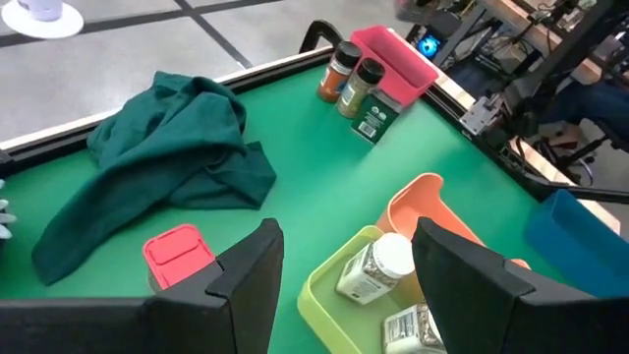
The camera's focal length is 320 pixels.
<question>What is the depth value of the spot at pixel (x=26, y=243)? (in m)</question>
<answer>approx. 0.311 m</answer>
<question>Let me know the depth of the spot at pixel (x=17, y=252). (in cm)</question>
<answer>approx. 30.5 cm</answer>
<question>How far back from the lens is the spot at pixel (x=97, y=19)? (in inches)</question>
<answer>approx. 68.6 in</answer>
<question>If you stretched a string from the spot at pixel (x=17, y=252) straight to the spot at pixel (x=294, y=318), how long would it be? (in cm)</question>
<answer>approx. 28.5 cm</answer>
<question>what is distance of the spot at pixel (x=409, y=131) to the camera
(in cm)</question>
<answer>approx. 65.9 cm</answer>
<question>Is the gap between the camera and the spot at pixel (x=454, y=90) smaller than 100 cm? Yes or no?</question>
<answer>yes</answer>
